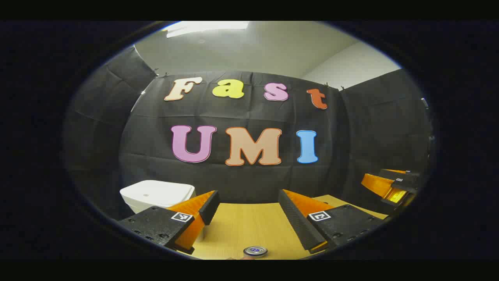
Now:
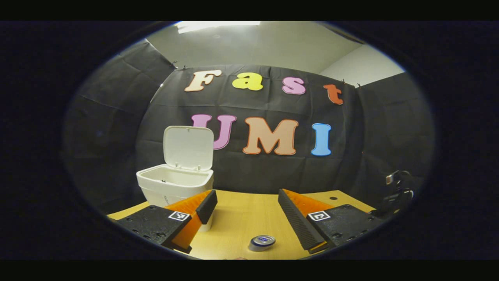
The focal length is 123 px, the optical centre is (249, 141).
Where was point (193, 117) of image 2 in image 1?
[173, 128]
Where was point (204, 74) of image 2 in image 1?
[185, 81]
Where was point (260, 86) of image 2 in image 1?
[241, 94]
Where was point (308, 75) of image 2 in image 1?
[291, 80]
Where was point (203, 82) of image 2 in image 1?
[183, 90]
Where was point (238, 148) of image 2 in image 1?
[221, 160]
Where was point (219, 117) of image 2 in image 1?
[199, 128]
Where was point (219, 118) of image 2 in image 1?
[199, 129]
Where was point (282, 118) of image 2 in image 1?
[264, 127]
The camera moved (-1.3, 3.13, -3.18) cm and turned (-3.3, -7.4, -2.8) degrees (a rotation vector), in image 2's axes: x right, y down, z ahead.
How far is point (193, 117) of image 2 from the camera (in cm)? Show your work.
Match in image 1: (173, 128)
Lens distortion: too large to triangulate
Estimated depth ≈ 79.2 cm
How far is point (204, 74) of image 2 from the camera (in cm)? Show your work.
Match in image 1: (185, 81)
Lens distortion: too large to triangulate
Estimated depth ≈ 83.3 cm
